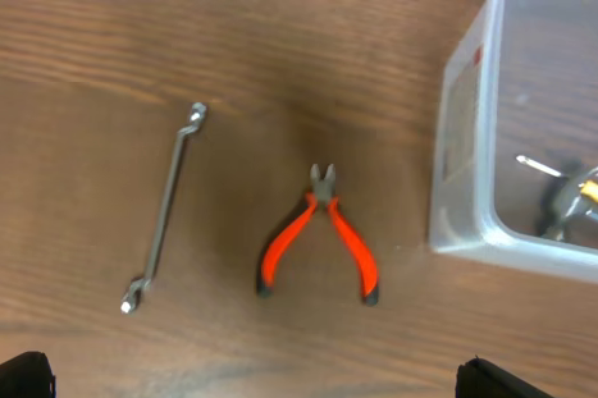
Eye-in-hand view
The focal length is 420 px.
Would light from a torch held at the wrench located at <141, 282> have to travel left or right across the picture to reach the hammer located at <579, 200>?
right
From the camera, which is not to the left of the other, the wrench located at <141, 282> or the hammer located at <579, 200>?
the hammer
